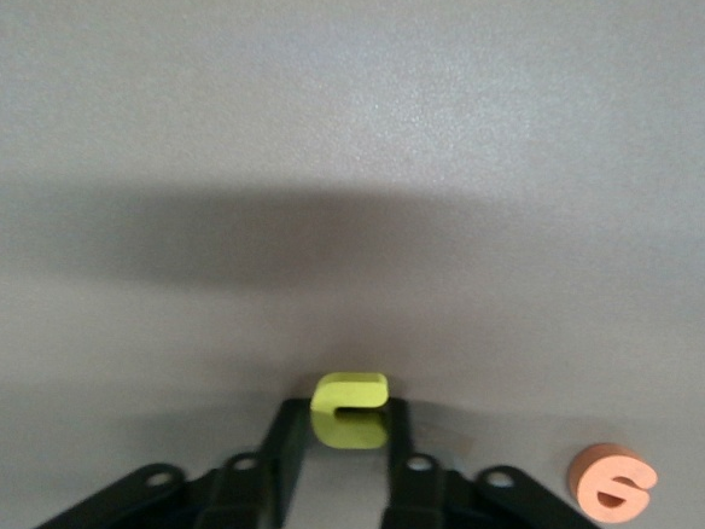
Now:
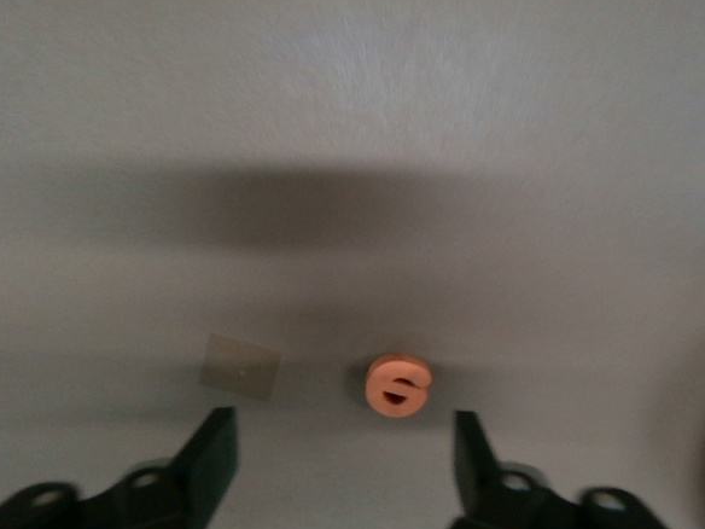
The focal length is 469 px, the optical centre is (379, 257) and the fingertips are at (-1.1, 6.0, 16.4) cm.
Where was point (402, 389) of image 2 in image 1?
[620, 489]
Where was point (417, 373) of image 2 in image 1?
[640, 471]
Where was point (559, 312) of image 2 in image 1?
out of view
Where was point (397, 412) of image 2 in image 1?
[612, 517]
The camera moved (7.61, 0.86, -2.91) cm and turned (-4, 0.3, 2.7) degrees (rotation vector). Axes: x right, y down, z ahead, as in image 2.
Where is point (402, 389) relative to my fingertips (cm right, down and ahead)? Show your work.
Same point in image 1: (620, 489)
Lens distortion: small
Without the rotation = (620, 489) rotated by (4, -0.3, -2.7) degrees = (619, 438)
Disparity in x = 619 - 402 = 217 px
Pixels from centre = 619 - 379 = 240 px
Depth = (focal length * move right - pixels from centre * move ahead) / disparity = (469 * 7.61 - 240 * (-2.91)) / 217 = (3569.09 - (-698.4)) / 217 = 4267.49 / 217 = 19.7 cm
Right of the camera = (x - centre x) * depth / focal length = (402 - 379) * 19.7 / 469 = 1.0 cm
Down from the camera = (y - centre y) * depth / focal length = (389 - 257) * 19.7 / 469 = 5.5 cm
Offset = (right, down, depth) - fingertips = (1.0, 5.5, 19.7) - (-1.1, 6.0, 16.4) = (2.1, -0.5, 3.3) cm
Between the fingers? no
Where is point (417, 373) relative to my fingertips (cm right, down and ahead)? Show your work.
Same point in image 1: (640, 471)
Lens distortion: small
Without the rotation = (640, 471) rotated by (4, -0.3, -2.7) degrees = (638, 420)
Disparity in x = 638 - 417 = 221 px
Pixels from centre = 638 - 379 = 259 px
Depth = (focal length * move right - pixels from centre * move ahead) / disparity = (469 * 7.61 - 259 * (-2.91)) / 221 = (3569.09 - (-753.69)) / 221 = 4322.78 / 221 = 19.6 cm
Right of the camera = (x - centre x) * depth / focal length = (417 - 379) * 19.6 / 469 = 1.6 cm
Down from the camera = (y - centre y) * depth / focal length = (373 - 257) * 19.6 / 469 = 4.8 cm
Offset = (right, down, depth) - fingertips = (1.6, 4.8, 19.6) - (-1.1, 6.0, 16.4) = (2.7, -1.2, 3.2) cm
Between the fingers? no
